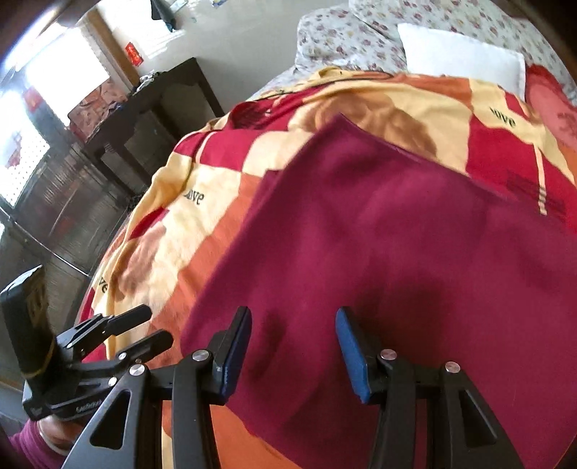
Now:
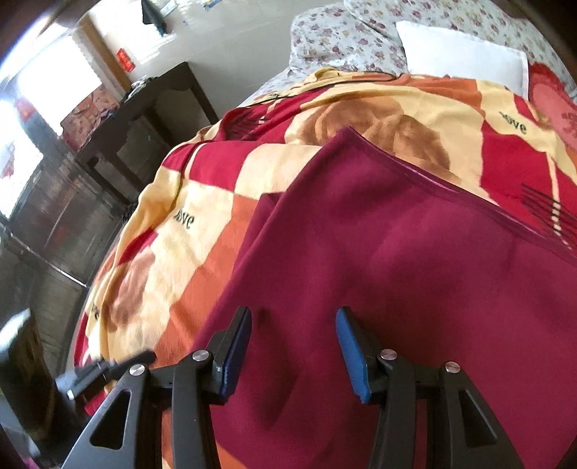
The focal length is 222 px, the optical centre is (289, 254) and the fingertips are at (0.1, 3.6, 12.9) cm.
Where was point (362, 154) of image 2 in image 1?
[351, 135]
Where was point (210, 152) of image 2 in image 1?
[219, 140]
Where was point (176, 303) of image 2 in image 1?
[184, 269]
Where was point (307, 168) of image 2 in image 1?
[304, 147]
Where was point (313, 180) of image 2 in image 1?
[309, 157]
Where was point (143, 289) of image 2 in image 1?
[153, 258]
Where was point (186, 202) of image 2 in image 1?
[196, 182]
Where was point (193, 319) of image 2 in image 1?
[199, 282]
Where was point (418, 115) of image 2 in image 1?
[408, 108]
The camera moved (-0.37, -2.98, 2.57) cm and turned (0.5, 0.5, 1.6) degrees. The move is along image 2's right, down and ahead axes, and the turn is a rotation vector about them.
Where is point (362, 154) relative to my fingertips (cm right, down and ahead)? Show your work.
In image 1: (351, 135)
Lens distortion: too large to triangulate
Depth by eye ~ 14.1 cm
Right of the camera ~ 5.2 cm
Down from the camera ~ -7.1 cm
From the fingertips = (right, down, depth) - fingertips = (5.2, -7.1, 14.1) - (0.1, 3.6, 12.9) = (5.1, -10.7, 1.2) cm
Between the fingers? no
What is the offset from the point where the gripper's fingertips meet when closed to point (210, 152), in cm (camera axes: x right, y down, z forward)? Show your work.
In image 1: (219, 140)
Lens distortion: too large to triangulate
Depth by eye ~ 26.9 cm
Right of the camera ~ -10.9 cm
Down from the camera ~ -14.0 cm
From the fingertips = (right, down, depth) - fingertips = (-10.9, -14.0, 26.9) - (0.1, 3.6, 12.9) = (-11.0, -17.6, 14.0) cm
Between the fingers? no
